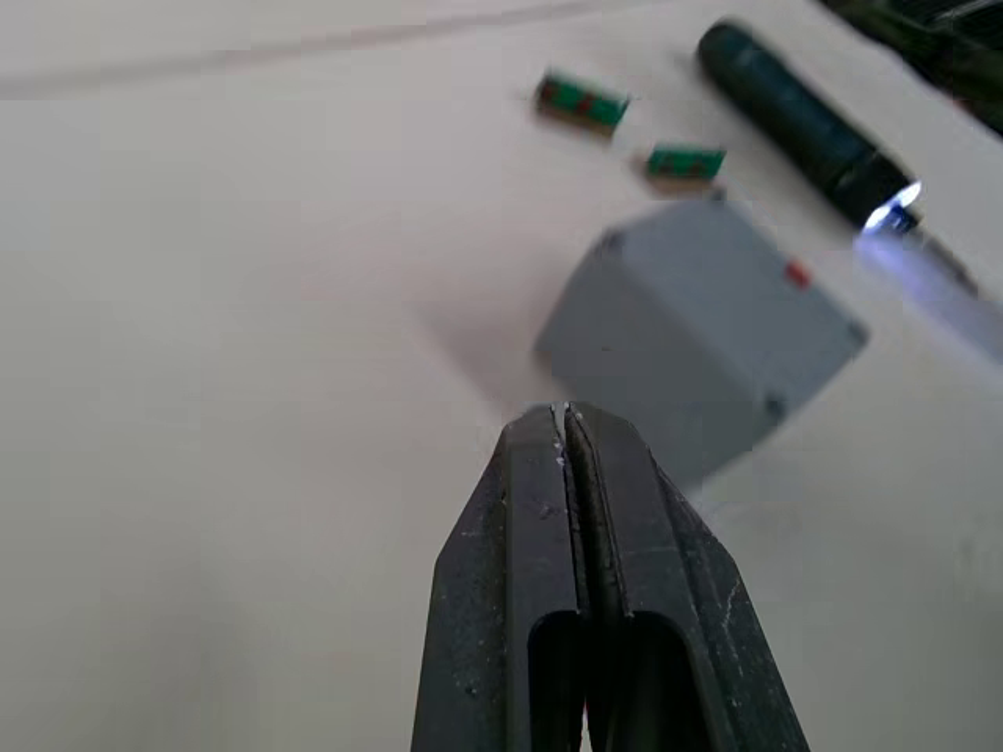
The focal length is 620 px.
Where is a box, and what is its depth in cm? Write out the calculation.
Position in the image: (701, 329)
Endpoints: (594, 245), (782, 421)
Size in pixels = √((782 − 594)² + (421 − 245)²) = 258 px
Real size ≈ 7.3 cm
Distance from the camera = focal length × real size ÷ size in pixels = 620 × 7.3 ÷ 258 = 17.5 cm
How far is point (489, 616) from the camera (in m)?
0.059
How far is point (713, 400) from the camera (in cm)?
17.9
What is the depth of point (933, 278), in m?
0.390
